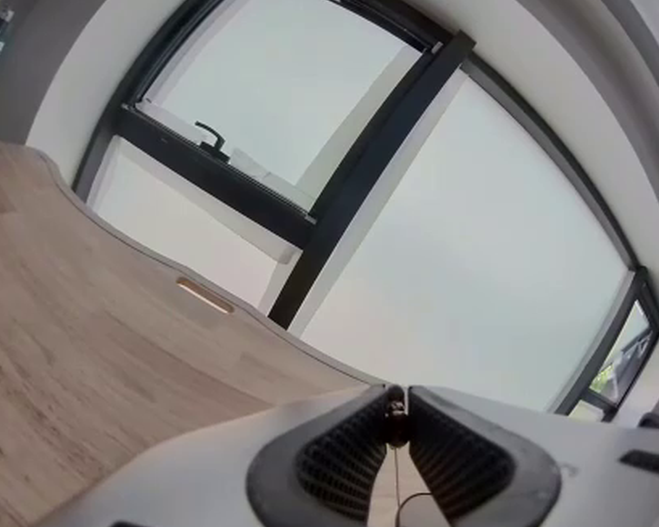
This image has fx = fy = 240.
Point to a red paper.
I don't see the red paper anywhere in the frame.
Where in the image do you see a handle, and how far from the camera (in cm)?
[397, 432], 8.6 cm
